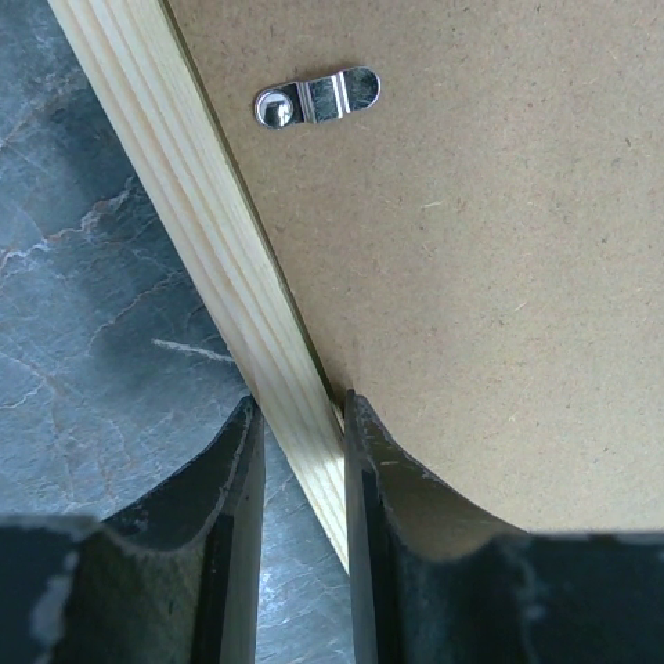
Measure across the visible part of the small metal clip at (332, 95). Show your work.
Actual size: about 2.5 cm
Edge pixels: (255, 114), (379, 85)
Apparent size = sqrt((379 - 255)^2 + (114 - 85)^2) = 127 px
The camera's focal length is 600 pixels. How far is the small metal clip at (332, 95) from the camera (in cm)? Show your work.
Depth = focal length * actual size / apparent size = 600 * 2.5 / 127 = 11.8 cm
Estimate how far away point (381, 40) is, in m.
0.115
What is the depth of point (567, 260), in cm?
14.8
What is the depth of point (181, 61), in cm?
10.5
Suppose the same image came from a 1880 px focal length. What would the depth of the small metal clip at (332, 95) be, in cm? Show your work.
Depth = focal length * actual size / apparent size = 1880 * 2.5 / 127 = 37.0 cm
